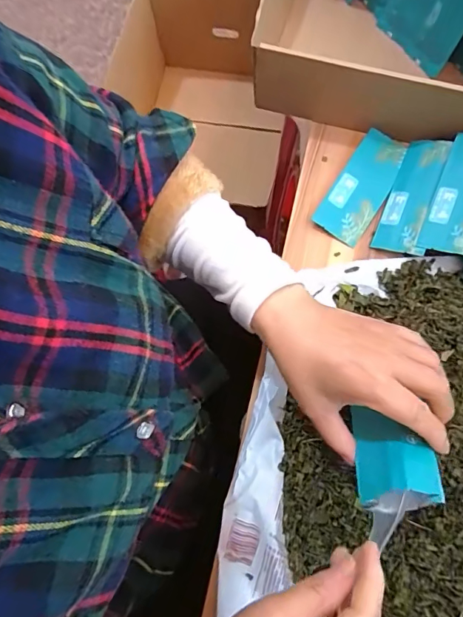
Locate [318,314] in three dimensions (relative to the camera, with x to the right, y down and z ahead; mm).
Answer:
(61, 4, 294)

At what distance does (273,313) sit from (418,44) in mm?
434

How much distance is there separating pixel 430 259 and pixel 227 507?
31.0 cm

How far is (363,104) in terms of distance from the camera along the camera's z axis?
46.1 cm

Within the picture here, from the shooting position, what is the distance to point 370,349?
0.273 metres

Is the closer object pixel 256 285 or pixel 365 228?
pixel 256 285

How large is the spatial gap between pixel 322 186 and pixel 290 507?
0.328 m

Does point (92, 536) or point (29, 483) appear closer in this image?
point (29, 483)

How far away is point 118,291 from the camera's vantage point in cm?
23.9

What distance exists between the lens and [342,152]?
1.600 feet

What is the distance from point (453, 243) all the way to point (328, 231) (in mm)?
121

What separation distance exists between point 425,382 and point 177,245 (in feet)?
0.664

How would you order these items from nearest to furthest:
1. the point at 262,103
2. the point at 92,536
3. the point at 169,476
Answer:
1. the point at 92,536
2. the point at 169,476
3. the point at 262,103

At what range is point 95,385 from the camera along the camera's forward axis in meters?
0.218

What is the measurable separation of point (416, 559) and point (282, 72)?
1.527 feet

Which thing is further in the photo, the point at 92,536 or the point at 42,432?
the point at 92,536

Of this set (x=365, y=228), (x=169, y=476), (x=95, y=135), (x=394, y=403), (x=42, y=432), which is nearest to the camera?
(x=42, y=432)

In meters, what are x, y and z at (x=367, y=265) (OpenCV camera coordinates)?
(0.138, -0.043, 0.426)

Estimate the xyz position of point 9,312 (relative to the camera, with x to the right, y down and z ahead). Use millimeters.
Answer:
(-93, 2, 182)

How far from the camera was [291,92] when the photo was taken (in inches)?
18.73

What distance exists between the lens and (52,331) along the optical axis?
200 mm

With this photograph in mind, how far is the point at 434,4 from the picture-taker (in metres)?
0.473

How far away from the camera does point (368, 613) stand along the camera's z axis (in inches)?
8.00
